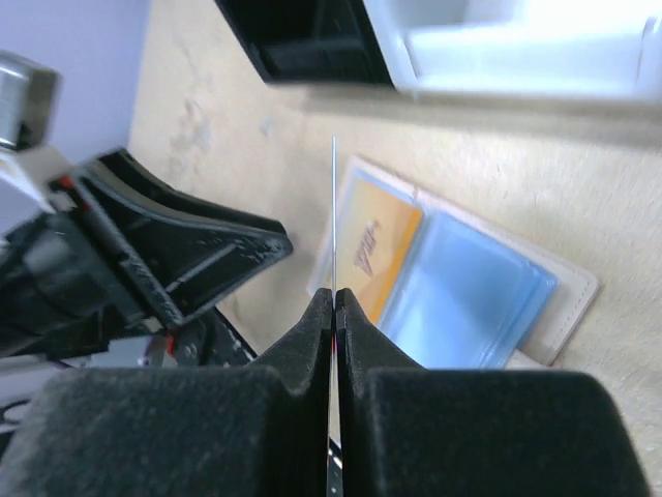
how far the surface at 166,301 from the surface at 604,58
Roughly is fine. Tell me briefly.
Roughly 23 cm.

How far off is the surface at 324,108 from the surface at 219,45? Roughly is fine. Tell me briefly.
Close to 18 cm.

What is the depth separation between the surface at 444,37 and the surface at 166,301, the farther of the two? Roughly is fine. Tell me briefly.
That's about 6 cm.

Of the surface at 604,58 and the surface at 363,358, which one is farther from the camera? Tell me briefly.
The surface at 604,58 is farther.

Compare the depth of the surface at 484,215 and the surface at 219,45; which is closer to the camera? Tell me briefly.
The surface at 484,215.

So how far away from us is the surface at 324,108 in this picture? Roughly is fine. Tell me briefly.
Approximately 29 cm.

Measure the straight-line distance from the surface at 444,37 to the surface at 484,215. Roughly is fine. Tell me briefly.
The distance is about 8 cm.

